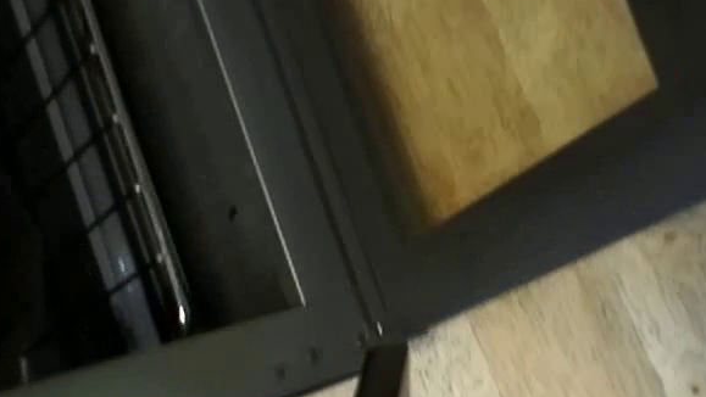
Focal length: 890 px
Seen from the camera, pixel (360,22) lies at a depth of 0.35 metres.
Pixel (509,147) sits 0.30 metres from the camera.
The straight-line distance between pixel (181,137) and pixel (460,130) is 0.14 metres.
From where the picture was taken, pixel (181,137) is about 0.40 metres away.
